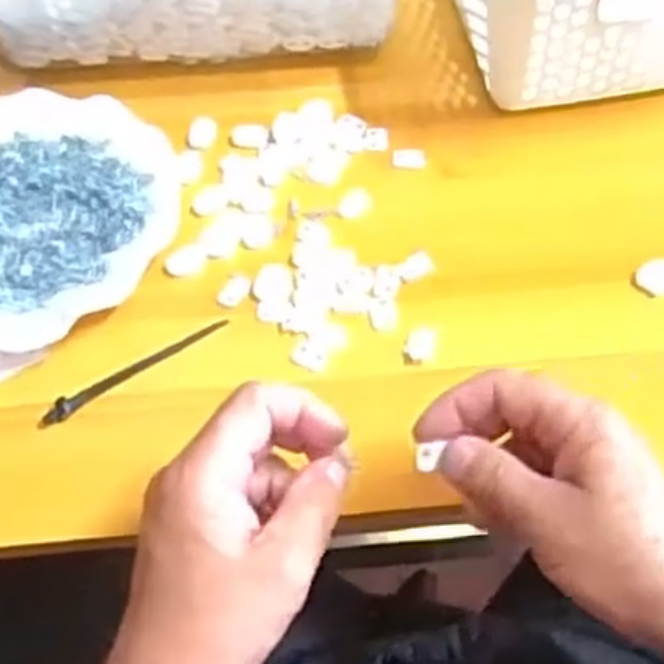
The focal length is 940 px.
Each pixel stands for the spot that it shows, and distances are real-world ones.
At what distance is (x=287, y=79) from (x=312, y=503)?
1.131 ft

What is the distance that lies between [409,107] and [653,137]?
6.20 inches

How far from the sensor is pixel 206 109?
2.056 feet

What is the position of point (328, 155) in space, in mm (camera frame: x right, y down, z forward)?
(-2, -111, 586)

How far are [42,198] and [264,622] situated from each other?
1.029ft

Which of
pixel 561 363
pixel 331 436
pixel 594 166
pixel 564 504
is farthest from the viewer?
pixel 594 166

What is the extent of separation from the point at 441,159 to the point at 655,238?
0.138 metres

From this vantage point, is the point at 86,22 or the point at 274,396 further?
the point at 86,22

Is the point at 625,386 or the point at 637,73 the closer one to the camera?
the point at 625,386

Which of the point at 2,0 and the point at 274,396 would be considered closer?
the point at 274,396

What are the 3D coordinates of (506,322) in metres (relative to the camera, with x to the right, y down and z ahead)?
(0.097, -0.005, 0.519)

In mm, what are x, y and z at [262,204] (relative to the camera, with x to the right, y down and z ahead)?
(-41, -77, 570)

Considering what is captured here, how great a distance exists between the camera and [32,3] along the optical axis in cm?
58.5

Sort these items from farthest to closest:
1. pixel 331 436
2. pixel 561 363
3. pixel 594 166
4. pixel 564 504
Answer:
pixel 594 166
pixel 561 363
pixel 331 436
pixel 564 504

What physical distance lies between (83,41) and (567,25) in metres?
0.308

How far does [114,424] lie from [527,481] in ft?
0.788

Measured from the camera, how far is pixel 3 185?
57.3 centimetres

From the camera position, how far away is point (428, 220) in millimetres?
553

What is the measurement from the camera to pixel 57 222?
0.559 m

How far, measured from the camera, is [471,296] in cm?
52.7

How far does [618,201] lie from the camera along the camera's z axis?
554 millimetres

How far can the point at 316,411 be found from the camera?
40.4 cm

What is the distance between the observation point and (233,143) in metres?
0.597
